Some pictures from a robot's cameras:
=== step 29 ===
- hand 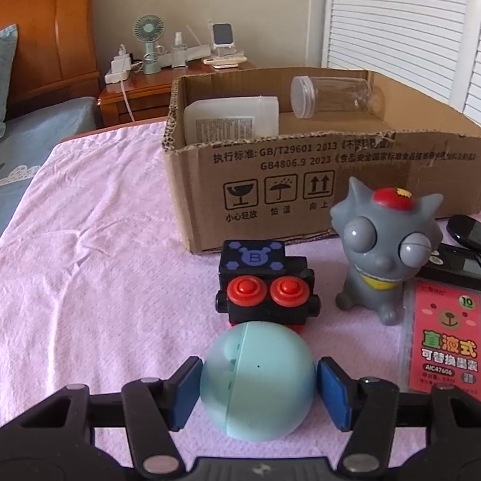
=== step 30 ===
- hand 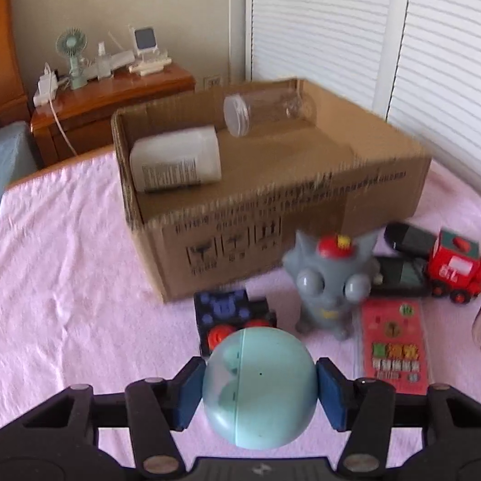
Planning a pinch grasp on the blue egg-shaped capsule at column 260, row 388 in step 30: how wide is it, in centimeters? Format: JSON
{"estimate_cm": 4.6}
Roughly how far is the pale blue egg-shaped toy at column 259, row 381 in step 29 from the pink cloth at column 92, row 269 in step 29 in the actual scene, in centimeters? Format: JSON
{"estimate_cm": 15.0}
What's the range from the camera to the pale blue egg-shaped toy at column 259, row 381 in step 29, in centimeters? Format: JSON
{"estimate_cm": 12.4}
